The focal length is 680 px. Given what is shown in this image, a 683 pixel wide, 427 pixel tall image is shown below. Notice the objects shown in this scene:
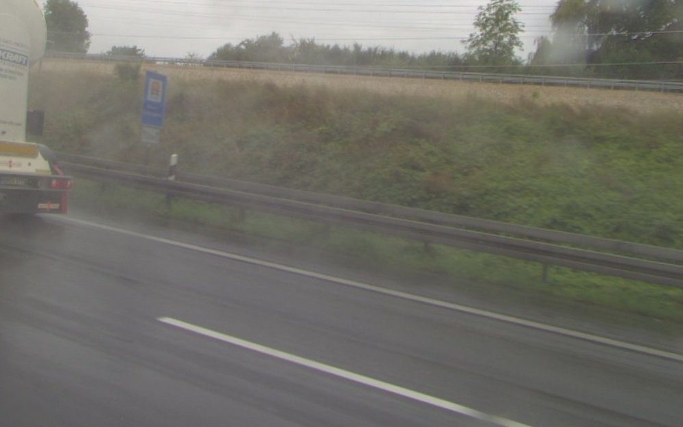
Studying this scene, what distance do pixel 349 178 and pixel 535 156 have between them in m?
4.48

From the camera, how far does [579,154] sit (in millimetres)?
16793

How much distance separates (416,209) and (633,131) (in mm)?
6230

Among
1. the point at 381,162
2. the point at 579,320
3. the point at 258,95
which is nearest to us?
the point at 579,320

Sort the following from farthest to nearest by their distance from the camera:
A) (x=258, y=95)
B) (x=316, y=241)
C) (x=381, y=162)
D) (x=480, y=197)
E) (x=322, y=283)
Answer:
(x=258, y=95)
(x=381, y=162)
(x=480, y=197)
(x=316, y=241)
(x=322, y=283)

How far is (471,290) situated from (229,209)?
5.39 meters

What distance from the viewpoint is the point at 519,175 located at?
52.0 ft

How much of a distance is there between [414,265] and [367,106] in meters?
9.72

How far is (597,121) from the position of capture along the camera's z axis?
18.2 m

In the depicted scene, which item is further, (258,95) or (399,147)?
(258,95)

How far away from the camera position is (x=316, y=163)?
57.1 feet

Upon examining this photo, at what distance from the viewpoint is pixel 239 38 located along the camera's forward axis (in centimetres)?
1612

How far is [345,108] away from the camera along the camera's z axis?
20.9 meters

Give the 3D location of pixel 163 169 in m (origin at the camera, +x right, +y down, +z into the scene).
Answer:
(-4.35, -1.04, 16.17)

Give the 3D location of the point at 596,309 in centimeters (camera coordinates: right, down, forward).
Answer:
(377, 135, 1083)

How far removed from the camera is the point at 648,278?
1082cm

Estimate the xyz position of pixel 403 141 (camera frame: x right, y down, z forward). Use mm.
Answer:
(1622, -1862, 18217)

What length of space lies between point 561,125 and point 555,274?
6.37 m

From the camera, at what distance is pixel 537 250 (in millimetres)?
11514

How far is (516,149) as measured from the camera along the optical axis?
17246 mm

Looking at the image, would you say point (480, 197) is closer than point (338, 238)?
No

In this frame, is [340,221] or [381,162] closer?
[340,221]

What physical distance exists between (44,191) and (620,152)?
516 inches
